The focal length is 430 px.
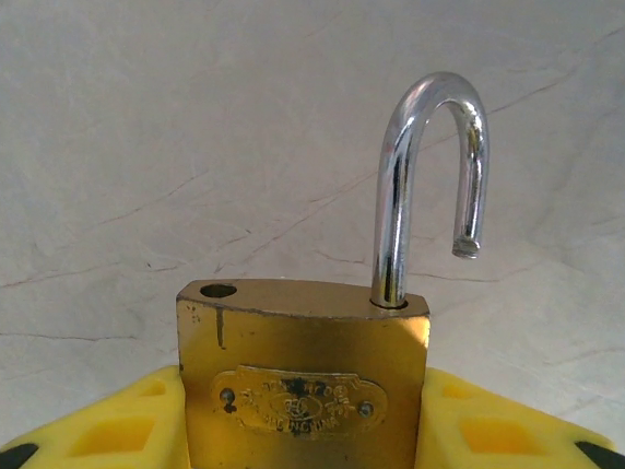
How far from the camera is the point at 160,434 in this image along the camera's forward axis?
0.064 meters

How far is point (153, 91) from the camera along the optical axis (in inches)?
5.89

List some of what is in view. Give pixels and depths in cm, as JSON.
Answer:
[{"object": "gold padlock", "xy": [302, 393], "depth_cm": 7.6}]

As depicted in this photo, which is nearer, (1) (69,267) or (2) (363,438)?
(2) (363,438)

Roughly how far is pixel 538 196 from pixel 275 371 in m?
0.113

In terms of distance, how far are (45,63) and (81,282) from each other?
80 mm

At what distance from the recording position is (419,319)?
0.253 ft

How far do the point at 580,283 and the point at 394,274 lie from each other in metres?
0.097

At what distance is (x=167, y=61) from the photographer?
5.89 inches

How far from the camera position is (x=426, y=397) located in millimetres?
77

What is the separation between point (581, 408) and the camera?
0.142 metres

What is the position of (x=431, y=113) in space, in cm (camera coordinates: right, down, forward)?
(2.2, -2.3, 8.1)

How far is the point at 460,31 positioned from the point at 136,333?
0.501 feet

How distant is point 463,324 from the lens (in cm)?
14.4

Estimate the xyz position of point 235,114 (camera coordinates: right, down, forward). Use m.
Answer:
(-0.027, -0.042, 0.148)

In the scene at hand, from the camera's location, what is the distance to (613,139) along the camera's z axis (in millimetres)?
143

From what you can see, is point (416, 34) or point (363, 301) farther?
point (416, 34)
